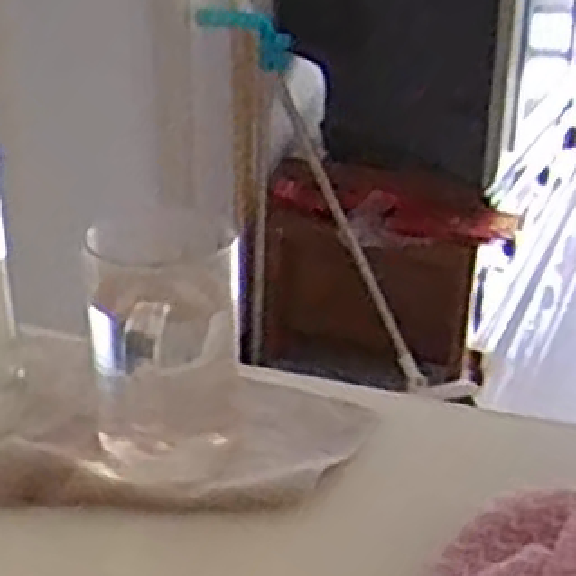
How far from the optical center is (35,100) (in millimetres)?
2117

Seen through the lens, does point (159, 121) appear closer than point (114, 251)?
Yes

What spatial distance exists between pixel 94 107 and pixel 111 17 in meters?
0.22

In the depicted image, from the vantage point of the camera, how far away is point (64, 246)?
2317mm

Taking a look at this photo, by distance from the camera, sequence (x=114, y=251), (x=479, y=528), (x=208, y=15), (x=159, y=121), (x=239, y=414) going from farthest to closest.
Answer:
(x=114, y=251) → (x=159, y=121) → (x=208, y=15) → (x=239, y=414) → (x=479, y=528)

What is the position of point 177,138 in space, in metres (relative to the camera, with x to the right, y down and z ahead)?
(-0.212, -0.283, 2.049)

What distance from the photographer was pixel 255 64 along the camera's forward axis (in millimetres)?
1884

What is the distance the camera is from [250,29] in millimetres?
1843

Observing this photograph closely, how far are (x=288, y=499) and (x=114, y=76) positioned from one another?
1590 mm

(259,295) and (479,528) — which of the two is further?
(259,295)

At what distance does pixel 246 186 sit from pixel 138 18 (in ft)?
1.17

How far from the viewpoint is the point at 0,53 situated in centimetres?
205.3

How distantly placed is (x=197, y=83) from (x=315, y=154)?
25.0cm

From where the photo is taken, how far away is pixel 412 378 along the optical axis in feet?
6.95

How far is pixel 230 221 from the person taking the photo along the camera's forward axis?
213.4cm

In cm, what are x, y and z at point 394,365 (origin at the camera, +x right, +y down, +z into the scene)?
(20.5, 15.3, 211.5)

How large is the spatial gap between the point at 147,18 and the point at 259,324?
1.939ft

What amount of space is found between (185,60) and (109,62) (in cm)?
15.9

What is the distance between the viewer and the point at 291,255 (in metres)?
2.06

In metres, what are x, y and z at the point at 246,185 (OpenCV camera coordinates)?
(-0.080, -0.190, 2.016)

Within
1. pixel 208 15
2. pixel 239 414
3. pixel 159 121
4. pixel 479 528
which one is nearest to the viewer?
pixel 479 528

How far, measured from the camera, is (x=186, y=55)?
193.6 cm
